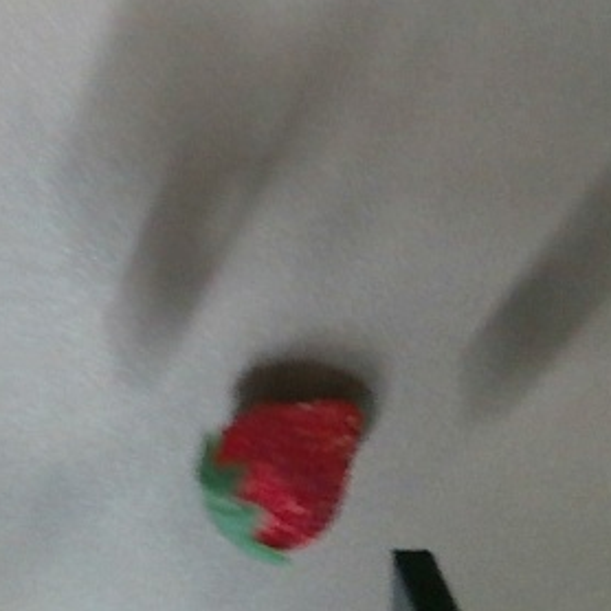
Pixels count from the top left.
How broad is the red strawberry @ x=273, y=473?
Answer: 2.9 centimeters
Range to the red strawberry @ x=273, y=473?
A. 16.7 centimeters B. 28.6 centimeters
Answer: A
